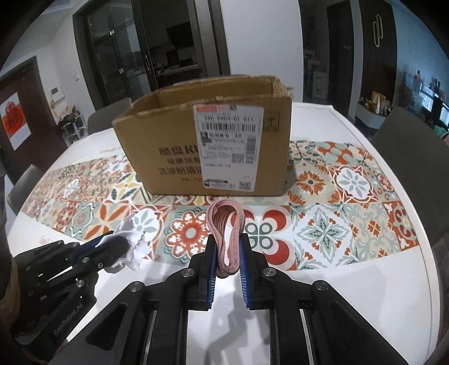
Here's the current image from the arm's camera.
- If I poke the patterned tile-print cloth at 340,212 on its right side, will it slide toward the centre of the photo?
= yes
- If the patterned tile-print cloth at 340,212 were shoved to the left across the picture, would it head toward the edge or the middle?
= the middle
